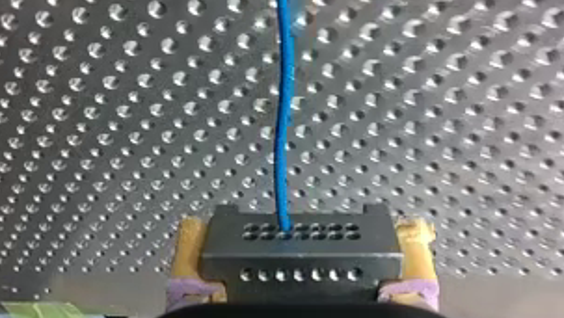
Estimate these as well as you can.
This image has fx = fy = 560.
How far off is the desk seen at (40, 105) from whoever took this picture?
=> 32.6 cm
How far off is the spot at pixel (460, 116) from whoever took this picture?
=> 28.8 cm
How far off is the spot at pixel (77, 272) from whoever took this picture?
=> 44.5 cm
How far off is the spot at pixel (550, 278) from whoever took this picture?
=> 37.0 cm
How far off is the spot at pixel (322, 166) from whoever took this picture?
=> 32.8 cm
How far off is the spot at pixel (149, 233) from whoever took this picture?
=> 39.8 cm
